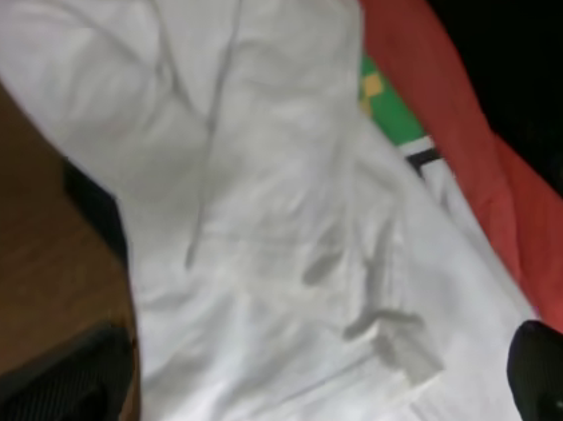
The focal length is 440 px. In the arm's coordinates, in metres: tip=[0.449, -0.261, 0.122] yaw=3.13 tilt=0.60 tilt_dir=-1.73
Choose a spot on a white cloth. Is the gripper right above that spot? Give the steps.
White cloth: pixel (332, 310)
Spot straight below the gripper: (299, 297)
Offset right in the image: about 0.015 m
Offset up in the image: about -0.006 m
Image right, in the arm's axes = (cos(yaw), sin(yaw)) = (cos(3.13), sin(3.13)) = (-1.000, 0.012)
Image up, in the arm's axes = (-sin(yaw), cos(yaw)) = (-0.012, -1.000)
Move = offset right * image right + offset up * image up = 0.015 * (-1.000, 0.012) + (-0.006) * (-0.012, -1.000) = (-0.015, 0.006) m
New position = tip + move = (0.449, -0.261) + (-0.015, 0.006) = (0.434, -0.255) m
Distance to move = sqrt((-0.015)^2 + 0.006^2) = 0.016 m
Lined up (within 0.02 m)? 0.016 < 0.02, so yes
